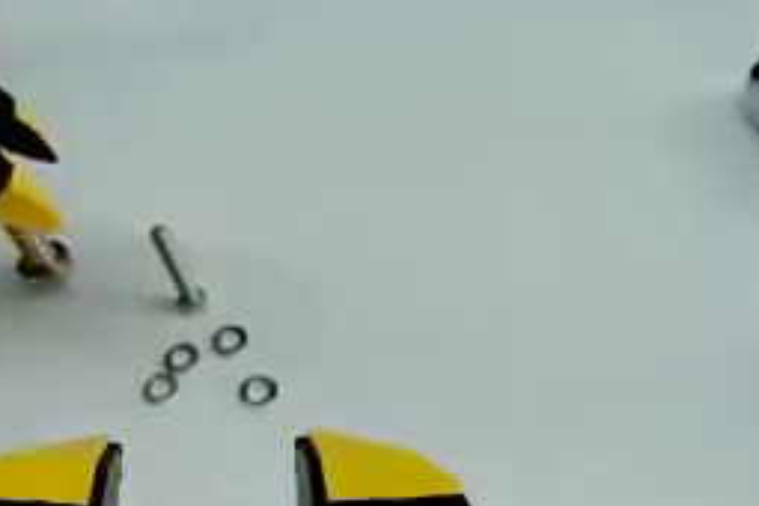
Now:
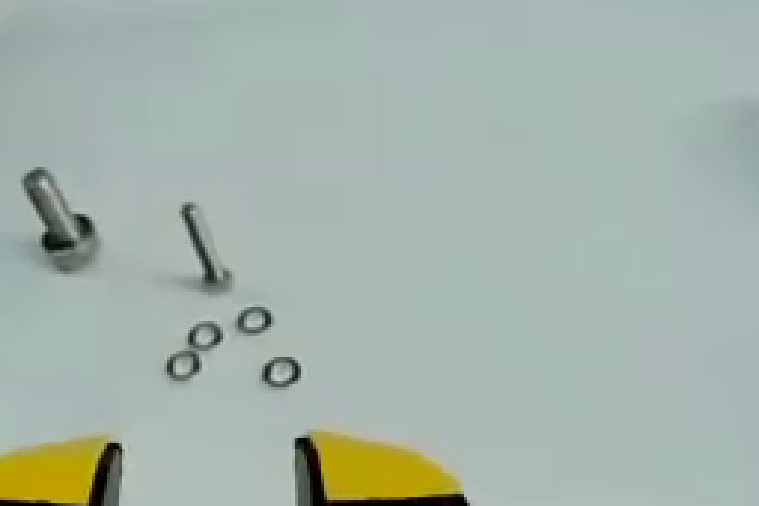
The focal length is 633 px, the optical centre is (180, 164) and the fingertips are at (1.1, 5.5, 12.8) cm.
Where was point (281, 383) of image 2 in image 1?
[258, 402]
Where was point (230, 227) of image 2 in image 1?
[203, 244]
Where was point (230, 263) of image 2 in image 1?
[203, 282]
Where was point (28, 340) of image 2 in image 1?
[7, 366]
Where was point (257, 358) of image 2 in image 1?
[233, 377]
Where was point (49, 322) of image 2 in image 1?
[26, 349]
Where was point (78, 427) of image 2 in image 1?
[72, 432]
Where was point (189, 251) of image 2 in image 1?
[161, 273]
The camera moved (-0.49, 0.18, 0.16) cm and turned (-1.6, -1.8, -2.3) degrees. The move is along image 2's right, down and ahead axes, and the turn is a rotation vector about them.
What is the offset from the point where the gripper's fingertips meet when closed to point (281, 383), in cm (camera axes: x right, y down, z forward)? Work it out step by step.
Same point in image 1: (258, 402)
Lens distortion: too large to triangulate
Depth ≈ 29.2 cm
Right of the camera ≈ 4.9 cm
Down from the camera ≈ 10.7 cm
From the fingertips = (right, down, depth) − fingertips = (4.9, 10.7, 29.2) − (1.1, 5.5, 12.8) = (3.8, 5.2, 16.4) cm
Between the fingers? no
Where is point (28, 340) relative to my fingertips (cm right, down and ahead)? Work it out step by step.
Same point in image 1: (7, 366)
Lens distortion: too large to triangulate
Depth ≈ 36.3 cm
Right of the camera ≈ -9.2 cm
Down from the camera ≈ 10.6 cm
From the fingertips = (right, down, depth) − fingertips = (-9.2, 10.6, 36.3) − (1.1, 5.5, 12.8) = (-10.3, 5.1, 23.5) cm
Between the fingers? no
